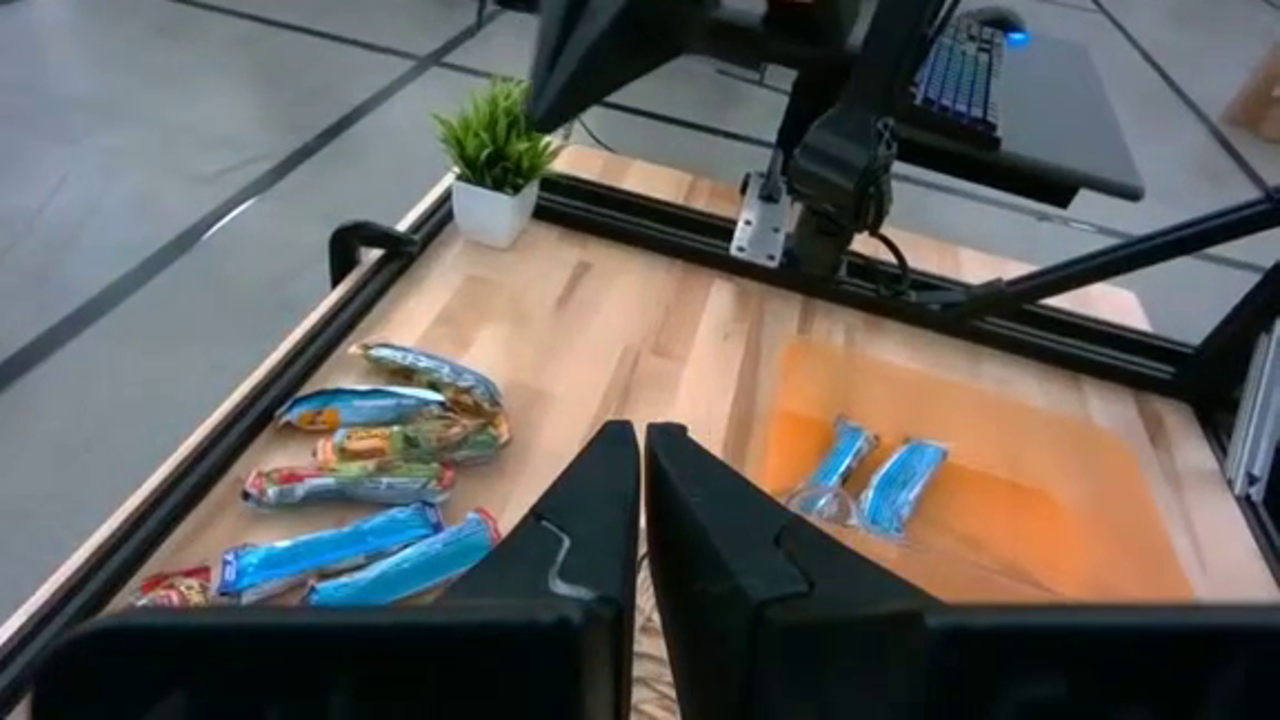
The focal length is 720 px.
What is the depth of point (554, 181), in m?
0.78
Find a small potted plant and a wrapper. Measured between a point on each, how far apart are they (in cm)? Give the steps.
Small potted plant: at (496, 150), depth ~ 64.1 cm
Wrapper: at (265, 567), depth ~ 41.3 cm
Difference across the image ~ 31.6 cm
Depth difference = 64.1 - 41.3 = 22.8 cm
Straight-line distance = sqrt(difference across the image**2 + depth difference**2) = sqrt(31.6**2 + 22.8**2) = 39.0 cm
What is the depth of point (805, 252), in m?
0.70
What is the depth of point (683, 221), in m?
0.76
